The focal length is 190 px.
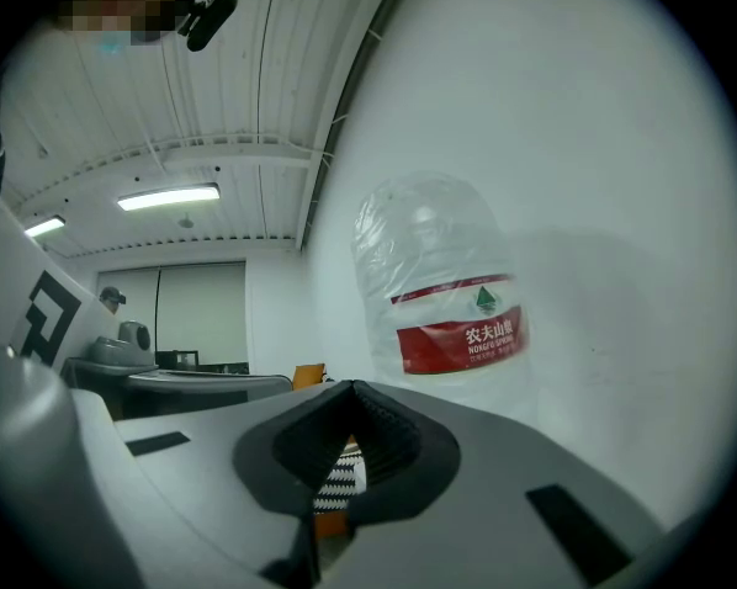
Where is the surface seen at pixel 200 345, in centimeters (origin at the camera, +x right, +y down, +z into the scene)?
(-269.2, 84.6, 232.0)

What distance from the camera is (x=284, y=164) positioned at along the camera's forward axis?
4.686 feet

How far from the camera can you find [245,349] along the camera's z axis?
2.60 m

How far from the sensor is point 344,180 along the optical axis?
1.24 m

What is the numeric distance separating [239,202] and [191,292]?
1803 mm

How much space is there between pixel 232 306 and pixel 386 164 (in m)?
3.10

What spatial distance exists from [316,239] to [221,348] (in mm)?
2311

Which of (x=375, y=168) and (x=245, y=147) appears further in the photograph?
(x=245, y=147)

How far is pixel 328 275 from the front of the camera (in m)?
1.75

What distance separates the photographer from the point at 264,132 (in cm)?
119.6

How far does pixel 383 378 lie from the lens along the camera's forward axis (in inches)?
10.47

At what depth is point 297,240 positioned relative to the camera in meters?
2.88

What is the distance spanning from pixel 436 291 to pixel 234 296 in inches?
132.60

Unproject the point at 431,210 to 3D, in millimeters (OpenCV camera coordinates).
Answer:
(85, -112, 231)

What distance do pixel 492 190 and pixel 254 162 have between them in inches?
74.80

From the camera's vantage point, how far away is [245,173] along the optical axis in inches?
61.27

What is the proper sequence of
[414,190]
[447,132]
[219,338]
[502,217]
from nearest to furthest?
[414,190]
[502,217]
[447,132]
[219,338]

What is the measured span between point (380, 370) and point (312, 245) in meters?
2.49

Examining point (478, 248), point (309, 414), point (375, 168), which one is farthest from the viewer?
point (375, 168)

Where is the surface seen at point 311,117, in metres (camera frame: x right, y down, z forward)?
(-0.472, -1.512, 1.187)

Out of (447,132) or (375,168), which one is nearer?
(447,132)

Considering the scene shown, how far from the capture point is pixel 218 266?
2648mm

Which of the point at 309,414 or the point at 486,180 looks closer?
the point at 309,414
